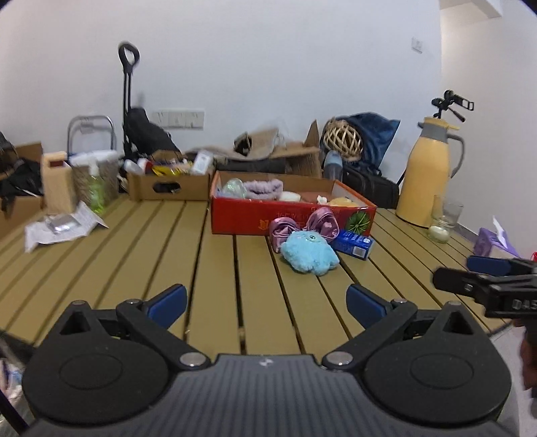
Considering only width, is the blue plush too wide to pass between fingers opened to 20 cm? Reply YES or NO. NO
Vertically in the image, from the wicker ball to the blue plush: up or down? down
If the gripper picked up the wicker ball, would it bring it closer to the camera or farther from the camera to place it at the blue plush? closer
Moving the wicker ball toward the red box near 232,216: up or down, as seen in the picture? down
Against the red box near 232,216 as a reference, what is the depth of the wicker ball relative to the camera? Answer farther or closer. farther
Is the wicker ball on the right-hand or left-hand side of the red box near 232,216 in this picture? right
